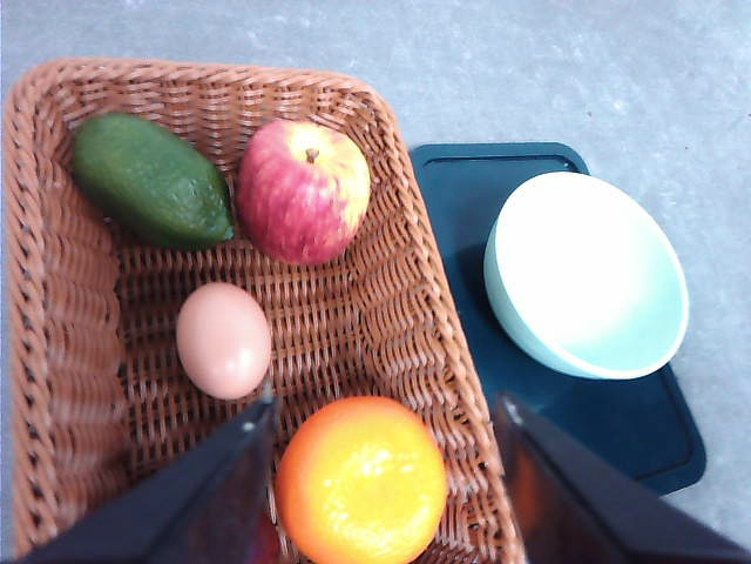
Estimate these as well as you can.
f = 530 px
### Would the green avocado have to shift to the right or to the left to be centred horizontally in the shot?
right

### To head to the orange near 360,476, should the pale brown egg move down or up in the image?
down

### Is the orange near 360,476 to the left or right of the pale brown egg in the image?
right

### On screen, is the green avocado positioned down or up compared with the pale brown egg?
up

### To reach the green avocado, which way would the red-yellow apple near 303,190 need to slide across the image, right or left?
left

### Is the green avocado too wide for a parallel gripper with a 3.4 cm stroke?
yes

